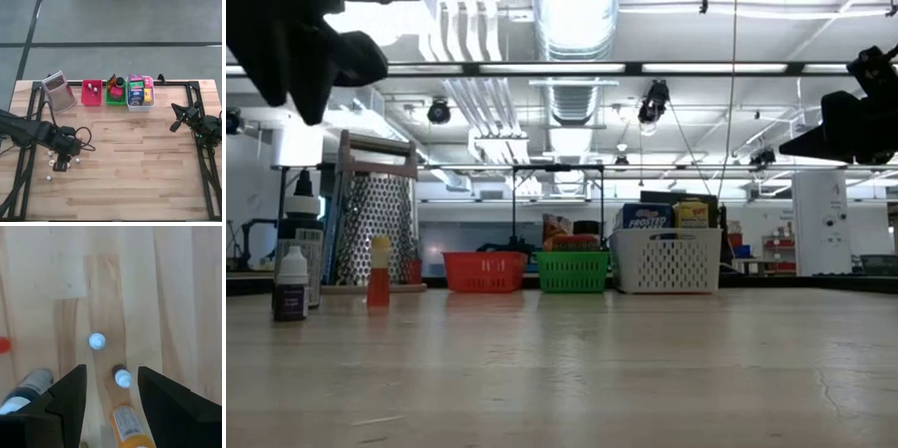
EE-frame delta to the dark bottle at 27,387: Left 73 millimeters; down 50 millimeters; forward 61 millimeters.
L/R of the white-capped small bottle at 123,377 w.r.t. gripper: Right.
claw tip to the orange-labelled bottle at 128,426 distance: 123 millimeters.
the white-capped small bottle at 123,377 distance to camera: 214 millimeters.
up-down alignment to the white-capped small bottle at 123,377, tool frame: Down 57 millimeters.
